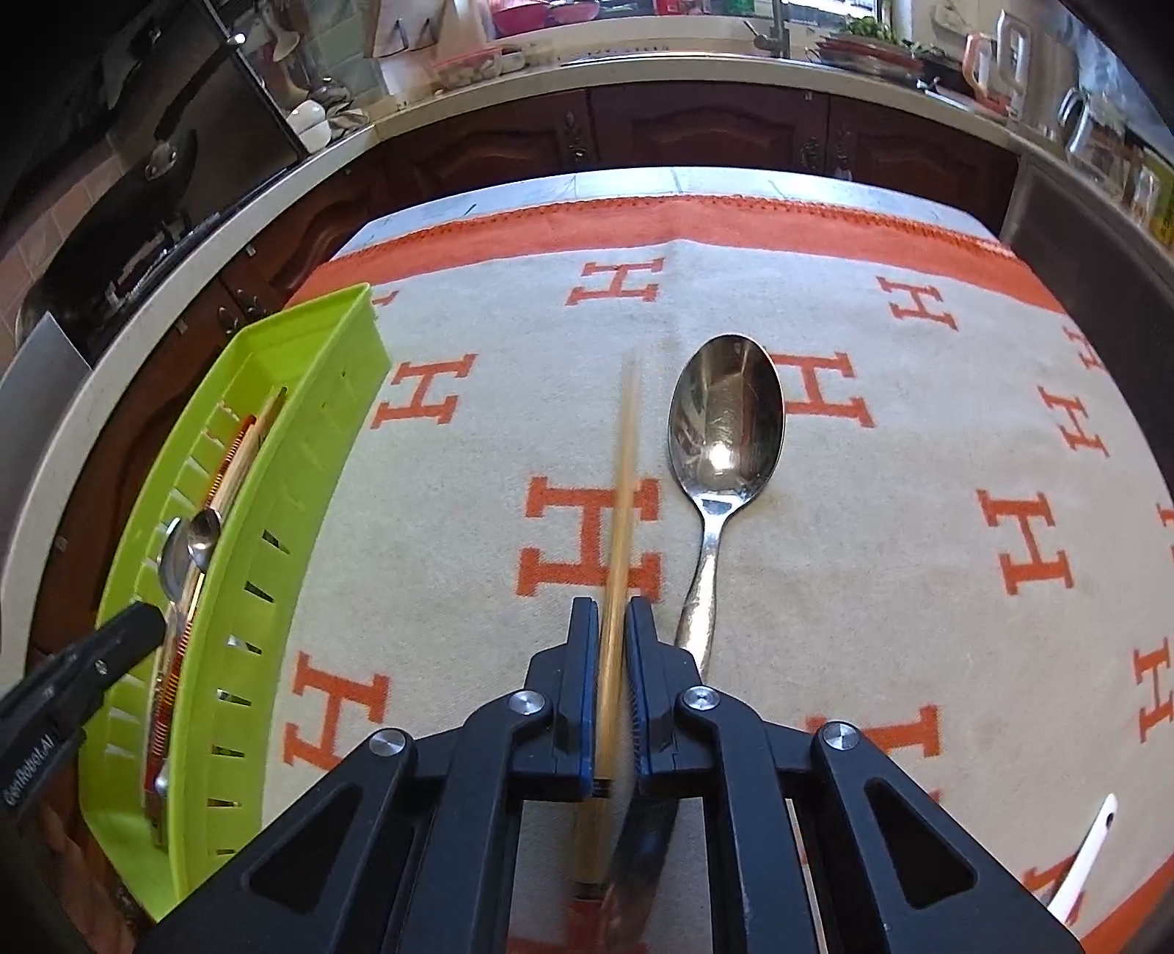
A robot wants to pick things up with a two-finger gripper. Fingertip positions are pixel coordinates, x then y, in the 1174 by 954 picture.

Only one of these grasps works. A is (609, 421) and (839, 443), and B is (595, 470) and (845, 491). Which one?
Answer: A

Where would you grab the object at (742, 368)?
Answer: [[641, 418], [809, 445]]

